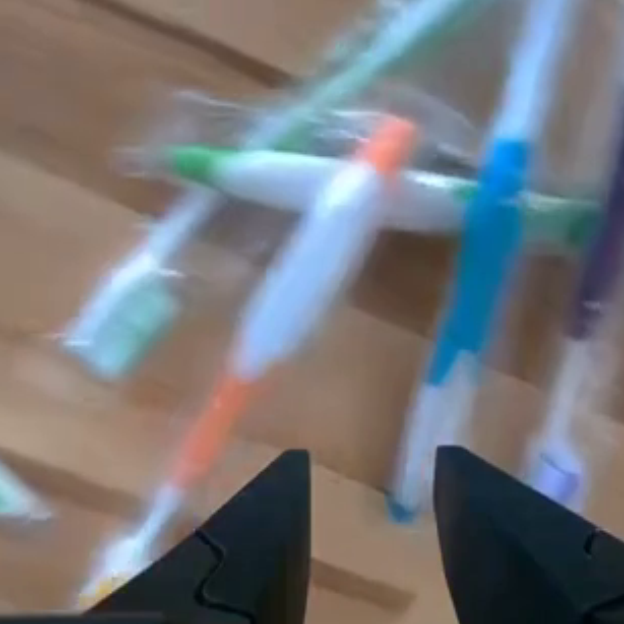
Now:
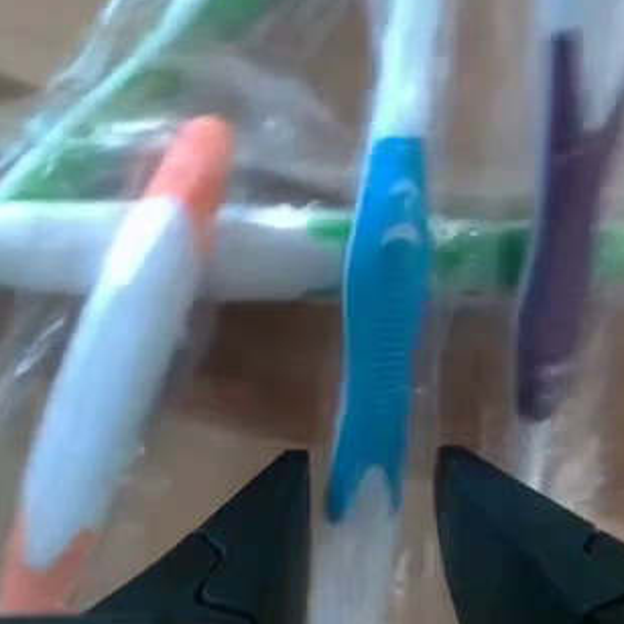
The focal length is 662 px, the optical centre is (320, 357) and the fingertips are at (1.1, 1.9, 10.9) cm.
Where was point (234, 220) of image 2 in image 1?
[407, 179]
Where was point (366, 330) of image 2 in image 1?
[472, 265]
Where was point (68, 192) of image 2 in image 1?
[305, 149]
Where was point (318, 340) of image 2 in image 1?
[444, 265]
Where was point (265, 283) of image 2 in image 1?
[420, 221]
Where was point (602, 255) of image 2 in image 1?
out of view
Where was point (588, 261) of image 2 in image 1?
out of view
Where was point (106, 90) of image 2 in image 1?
[334, 88]
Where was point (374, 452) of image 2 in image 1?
[465, 345]
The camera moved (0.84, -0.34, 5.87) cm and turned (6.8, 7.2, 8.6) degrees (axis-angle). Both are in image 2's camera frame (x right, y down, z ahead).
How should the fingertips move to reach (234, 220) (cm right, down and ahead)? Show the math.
Same point in image 1: (407, 179)
Lens distortion: small
With the camera's turn undone = (407, 179) rotated by (-6.8, -7.2, -8.6) degrees = (302, 257)
Disparity in x = 302 - 234 = 68 px
Pixels from centre = 302 - 320 = -18 px
Depth = (focal length * move right - pixels from centre * move ahead) / disparity = (662 * 0.84 - (-18) * 5.87) / 68 = (556.08 - (-105.66)) / 68 = 661.74 / 68 = 9.7 cm
Right of the camera = (x - centre x) * depth / focal length = (234 - 320) * 9.7 / 662 = -1.3 cm
Down from the camera = (y - centre y) * depth / focal length = (220 - 357) * 9.7 / 662 = -2.0 cm
From the fingertips = (right, down, depth) - fingertips = (-1.3, -2.0, 9.7) - (1.1, 1.9, 10.9) = (-2.4, -3.9, -1.2) cm
Would closing now pinch that exact spot? no
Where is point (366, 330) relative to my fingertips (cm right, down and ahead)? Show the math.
Same point in image 1: (472, 265)
Lens distortion: small, but there's too little parallax to triangulate reliably
Depth ≈ 9.1 cm
Right of the camera = (x - centre x) * depth / focal length = (366 - 320) * 9.1 / 662 = 0.6 cm
Down from the camera = (y - centre y) * depth / focal length = (330 - 357) * 9.1 / 662 = -0.4 cm
From the fingertips = (right, down, depth) - fingertips = (0.6, -0.4, 9.1) - (1.1, 1.9, 10.9) = (-0.5, -2.3, -1.8) cm
Would closing now pinch that exact spot? no
